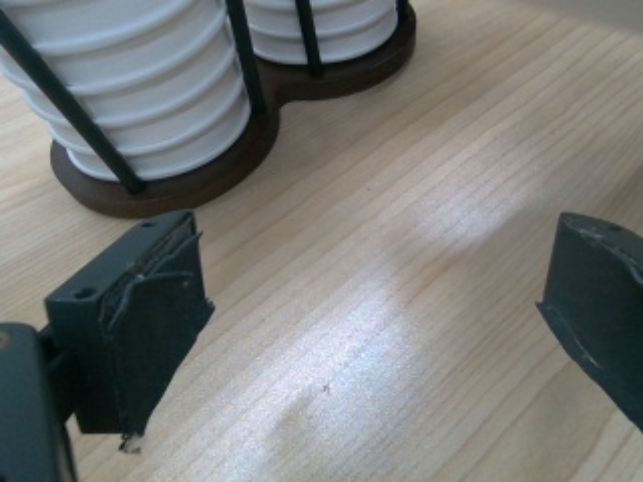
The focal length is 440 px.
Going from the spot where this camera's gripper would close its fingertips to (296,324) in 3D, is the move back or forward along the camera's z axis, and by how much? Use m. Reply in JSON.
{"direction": "forward", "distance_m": 0.047}

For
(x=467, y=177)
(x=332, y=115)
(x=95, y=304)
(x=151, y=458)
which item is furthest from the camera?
(x=332, y=115)

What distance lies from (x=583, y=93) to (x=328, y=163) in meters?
0.130

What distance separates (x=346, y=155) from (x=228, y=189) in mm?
55

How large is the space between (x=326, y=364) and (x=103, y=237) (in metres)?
0.111

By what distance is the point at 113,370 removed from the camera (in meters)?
0.073

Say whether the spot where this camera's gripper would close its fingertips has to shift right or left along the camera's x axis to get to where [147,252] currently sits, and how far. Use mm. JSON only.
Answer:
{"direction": "left", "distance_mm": 44}

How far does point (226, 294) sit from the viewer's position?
16.5cm

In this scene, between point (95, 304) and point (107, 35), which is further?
point (107, 35)

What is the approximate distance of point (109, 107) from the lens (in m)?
0.156

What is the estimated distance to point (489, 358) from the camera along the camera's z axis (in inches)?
5.41

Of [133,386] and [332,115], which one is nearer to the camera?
[133,386]

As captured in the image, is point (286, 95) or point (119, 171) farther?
point (286, 95)

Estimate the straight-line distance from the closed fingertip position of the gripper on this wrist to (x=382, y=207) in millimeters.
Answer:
73

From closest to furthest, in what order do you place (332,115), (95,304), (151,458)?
(95,304), (151,458), (332,115)

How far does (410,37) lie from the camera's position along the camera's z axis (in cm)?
22.9

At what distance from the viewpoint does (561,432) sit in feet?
0.401

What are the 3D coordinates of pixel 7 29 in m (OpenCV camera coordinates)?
(-0.088, -0.060, 0.127)

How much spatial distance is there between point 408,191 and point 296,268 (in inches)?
2.27

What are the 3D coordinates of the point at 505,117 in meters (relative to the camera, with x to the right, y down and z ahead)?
(0.087, -0.059, 0.201)

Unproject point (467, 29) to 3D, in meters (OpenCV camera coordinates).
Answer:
(0.085, -0.123, 0.247)

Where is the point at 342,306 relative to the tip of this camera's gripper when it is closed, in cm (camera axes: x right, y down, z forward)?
(-0.3, 2.8, 4.8)

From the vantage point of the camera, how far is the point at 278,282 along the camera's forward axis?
16.5 cm

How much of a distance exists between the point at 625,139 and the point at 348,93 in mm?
130

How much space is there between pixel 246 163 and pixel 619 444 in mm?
168

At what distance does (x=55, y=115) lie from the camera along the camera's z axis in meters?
0.164

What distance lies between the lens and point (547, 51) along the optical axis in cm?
22.7
